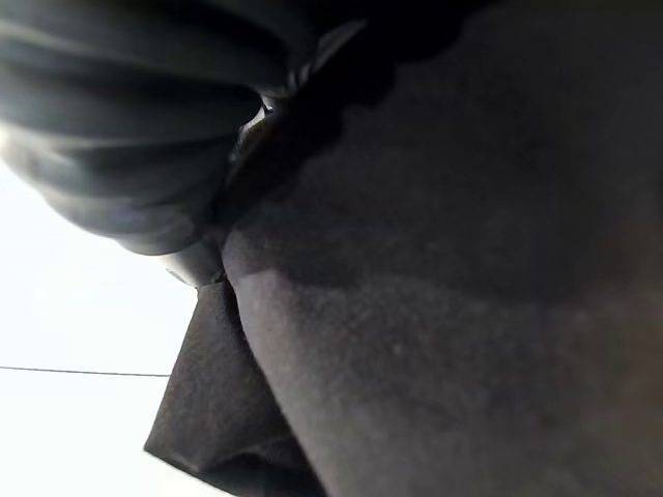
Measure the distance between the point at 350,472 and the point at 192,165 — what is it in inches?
2.66

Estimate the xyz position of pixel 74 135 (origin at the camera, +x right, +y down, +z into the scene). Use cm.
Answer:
(-3.5, -1.9, 4.8)

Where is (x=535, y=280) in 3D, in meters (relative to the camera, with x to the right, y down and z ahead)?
(0.042, 0.003, 0.063)

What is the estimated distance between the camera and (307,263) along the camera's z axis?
73 mm

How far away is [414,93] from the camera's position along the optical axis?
7.1cm

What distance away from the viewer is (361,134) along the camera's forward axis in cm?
7.4

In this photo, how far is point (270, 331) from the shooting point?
0.076 meters

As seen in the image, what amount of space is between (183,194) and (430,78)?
5.6 centimetres

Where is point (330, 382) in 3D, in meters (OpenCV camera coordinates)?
(0.003, 0.025, 0.069)

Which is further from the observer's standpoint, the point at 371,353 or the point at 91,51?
the point at 371,353

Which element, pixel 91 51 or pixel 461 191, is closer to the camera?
pixel 91 51

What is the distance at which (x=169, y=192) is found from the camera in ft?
0.204

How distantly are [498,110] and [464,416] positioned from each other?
0.197 ft

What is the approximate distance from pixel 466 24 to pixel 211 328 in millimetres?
93

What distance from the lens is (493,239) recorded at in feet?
0.216

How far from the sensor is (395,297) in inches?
2.65

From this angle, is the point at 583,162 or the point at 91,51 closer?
the point at 91,51

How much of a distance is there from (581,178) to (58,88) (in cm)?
8.5

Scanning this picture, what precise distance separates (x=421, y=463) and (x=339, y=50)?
0.088 meters

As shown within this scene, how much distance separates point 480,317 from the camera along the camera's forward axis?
0.063 metres

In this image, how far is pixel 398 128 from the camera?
0.236 ft
